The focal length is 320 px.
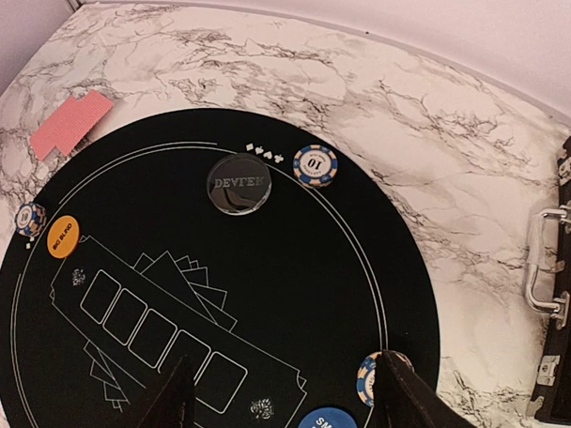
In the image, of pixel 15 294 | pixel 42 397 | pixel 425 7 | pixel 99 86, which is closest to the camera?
pixel 42 397

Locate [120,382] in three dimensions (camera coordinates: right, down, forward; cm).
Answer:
(-14.9, 15.4, 24.1)

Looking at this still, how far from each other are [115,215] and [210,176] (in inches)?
4.37

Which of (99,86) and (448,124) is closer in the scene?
(448,124)

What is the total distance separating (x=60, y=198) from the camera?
31.8 centimetres

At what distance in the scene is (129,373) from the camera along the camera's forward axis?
0.802 ft

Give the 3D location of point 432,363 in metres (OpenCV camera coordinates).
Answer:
(0.121, 0.123, 0.229)

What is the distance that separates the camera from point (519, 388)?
0.691 feet

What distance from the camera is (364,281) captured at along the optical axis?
26.0 cm

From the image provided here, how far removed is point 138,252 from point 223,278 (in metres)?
0.089

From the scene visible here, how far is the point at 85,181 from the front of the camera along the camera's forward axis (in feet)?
1.056

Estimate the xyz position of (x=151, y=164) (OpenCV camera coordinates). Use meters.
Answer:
(-0.141, -0.052, 0.320)

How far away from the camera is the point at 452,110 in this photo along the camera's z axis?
0.319m

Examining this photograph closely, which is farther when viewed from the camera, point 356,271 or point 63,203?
point 63,203

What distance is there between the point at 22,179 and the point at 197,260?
30.3 cm

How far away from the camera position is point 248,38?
0.386m

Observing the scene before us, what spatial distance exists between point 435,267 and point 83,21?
0.712m

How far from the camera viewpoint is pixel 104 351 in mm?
253

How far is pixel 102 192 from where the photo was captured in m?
0.314

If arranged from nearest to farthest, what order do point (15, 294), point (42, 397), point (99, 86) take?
1. point (42, 397)
2. point (15, 294)
3. point (99, 86)

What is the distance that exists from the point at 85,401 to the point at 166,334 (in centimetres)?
11.8

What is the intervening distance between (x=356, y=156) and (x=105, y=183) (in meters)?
0.267

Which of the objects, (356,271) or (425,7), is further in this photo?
(425,7)
